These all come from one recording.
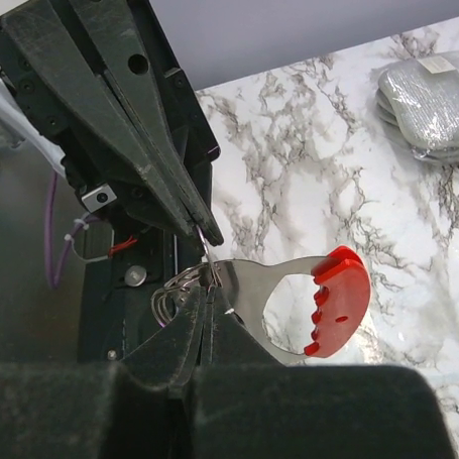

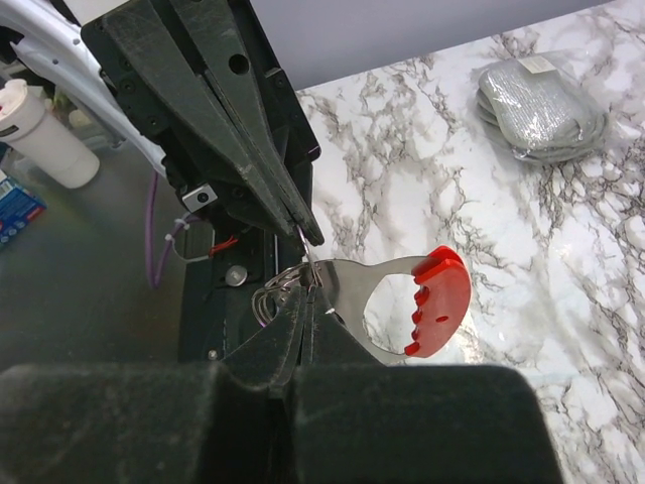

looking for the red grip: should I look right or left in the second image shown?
Right.

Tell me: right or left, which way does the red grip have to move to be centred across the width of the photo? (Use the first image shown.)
Left.

